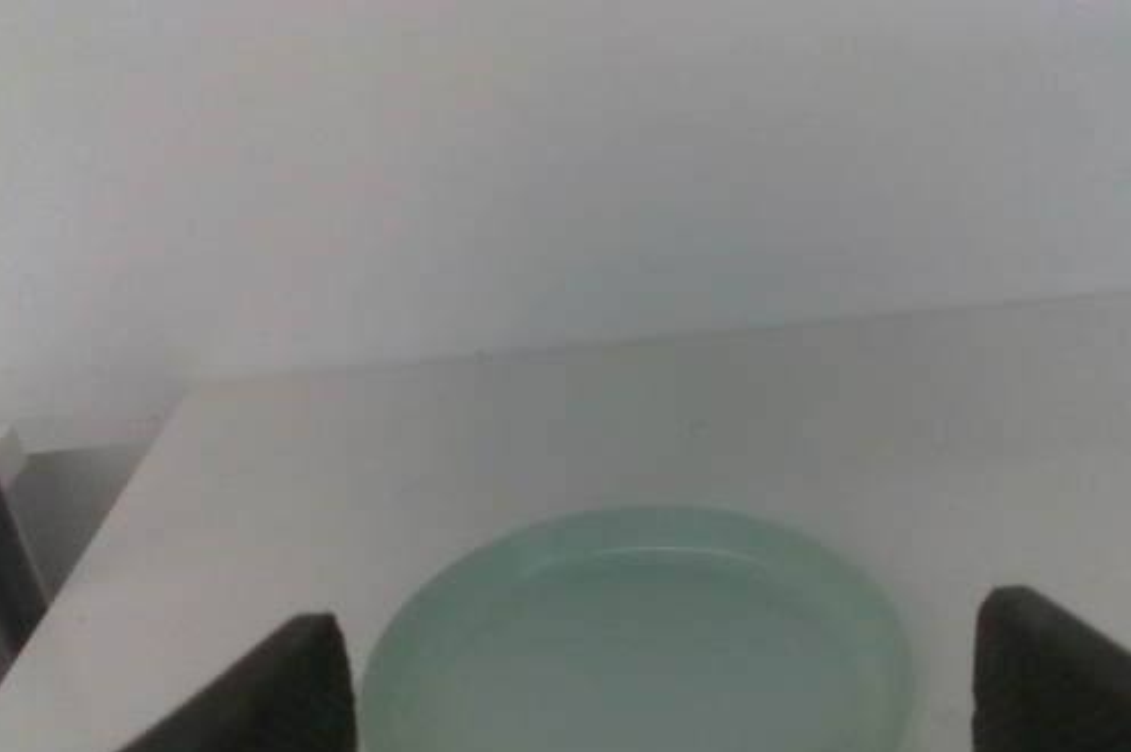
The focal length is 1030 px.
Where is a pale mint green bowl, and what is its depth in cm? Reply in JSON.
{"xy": [641, 668], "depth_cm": 37.4}
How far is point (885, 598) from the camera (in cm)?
37.8
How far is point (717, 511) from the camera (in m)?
0.437
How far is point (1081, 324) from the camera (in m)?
0.645
